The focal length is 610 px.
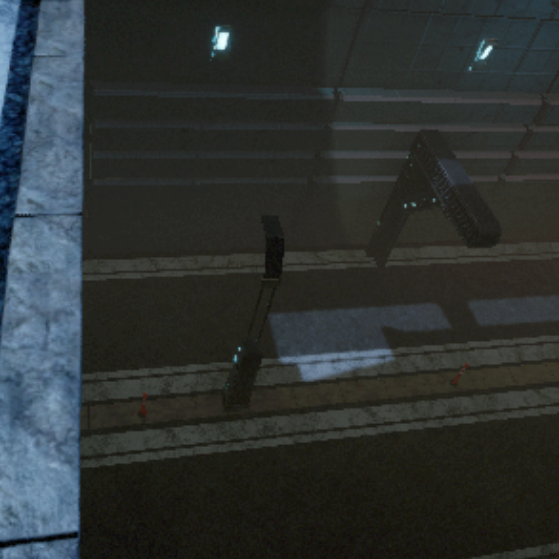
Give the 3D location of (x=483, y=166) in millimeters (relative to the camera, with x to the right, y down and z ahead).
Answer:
(5897, -3394, 17865)

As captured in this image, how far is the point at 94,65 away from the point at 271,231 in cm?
543

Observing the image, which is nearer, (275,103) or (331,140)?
(275,103)

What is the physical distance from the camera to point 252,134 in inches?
585

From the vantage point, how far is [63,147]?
9.21 feet

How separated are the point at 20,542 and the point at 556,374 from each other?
18625 mm

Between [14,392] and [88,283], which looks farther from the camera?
[88,283]

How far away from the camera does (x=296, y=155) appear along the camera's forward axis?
52.0ft

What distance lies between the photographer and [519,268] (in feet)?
68.3

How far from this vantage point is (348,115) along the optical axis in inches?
593

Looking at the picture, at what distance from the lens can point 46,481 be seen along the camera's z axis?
1.94 meters

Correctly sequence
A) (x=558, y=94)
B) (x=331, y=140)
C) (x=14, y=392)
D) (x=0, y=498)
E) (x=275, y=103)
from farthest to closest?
(x=558, y=94) → (x=331, y=140) → (x=275, y=103) → (x=14, y=392) → (x=0, y=498)

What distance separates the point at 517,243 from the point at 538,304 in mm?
2524

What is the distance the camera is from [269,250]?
11.7 meters

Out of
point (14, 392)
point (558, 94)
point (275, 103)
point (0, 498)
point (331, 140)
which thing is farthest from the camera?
point (558, 94)

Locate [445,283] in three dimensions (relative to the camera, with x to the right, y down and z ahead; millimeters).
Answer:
(5087, -84, 19708)

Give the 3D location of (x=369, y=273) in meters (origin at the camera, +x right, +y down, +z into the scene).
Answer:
(2.70, -0.35, 19.29)

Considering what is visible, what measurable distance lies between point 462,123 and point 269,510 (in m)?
10.6

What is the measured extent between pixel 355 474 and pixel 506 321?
7095mm

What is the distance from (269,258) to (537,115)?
9.81m

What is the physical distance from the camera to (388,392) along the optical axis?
55.5 ft

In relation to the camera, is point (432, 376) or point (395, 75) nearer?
point (395, 75)

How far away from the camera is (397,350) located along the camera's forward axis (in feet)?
58.4
